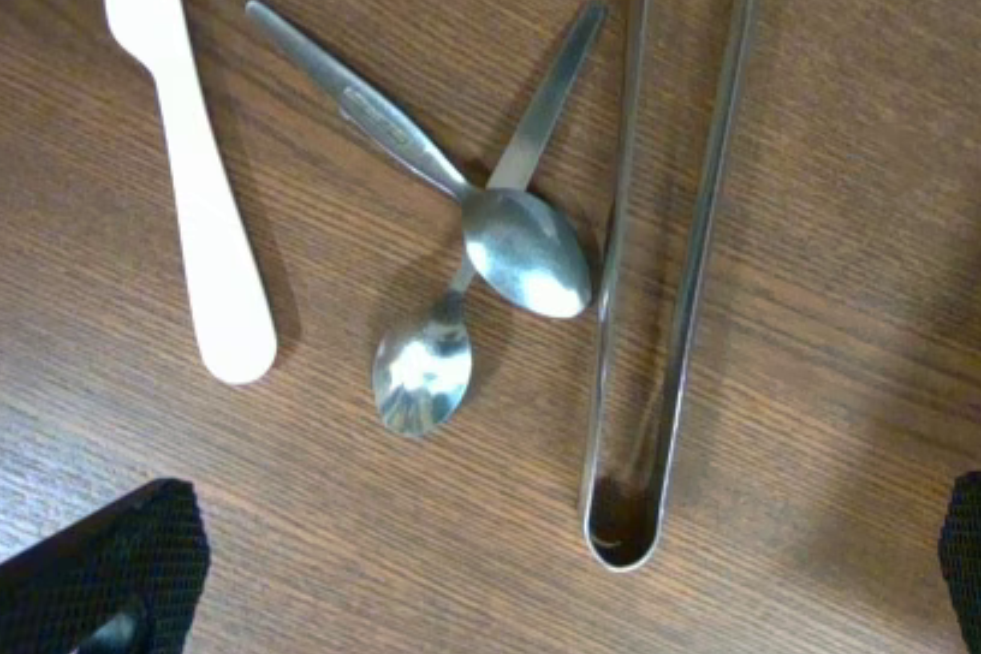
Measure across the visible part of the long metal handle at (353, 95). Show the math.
True span ≈ 8.7 cm
Edge pixels: (247, 5), (468, 194)
Span in pixels = sqrt((468 - 247)^2 + (194 - 5)^2) = 291 px
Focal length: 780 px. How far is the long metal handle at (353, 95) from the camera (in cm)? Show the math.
Distance from the camera = focal length * true span / span in pixels = 780 * 8.7 / 291 = 23.3 cm
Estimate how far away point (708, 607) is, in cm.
23.1
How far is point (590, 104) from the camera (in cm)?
23.4
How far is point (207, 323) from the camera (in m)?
0.22
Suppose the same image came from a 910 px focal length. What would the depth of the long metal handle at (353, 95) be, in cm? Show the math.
Distance from the camera = focal length * true span / span in pixels = 910 * 8.7 / 291 = 27.2 cm
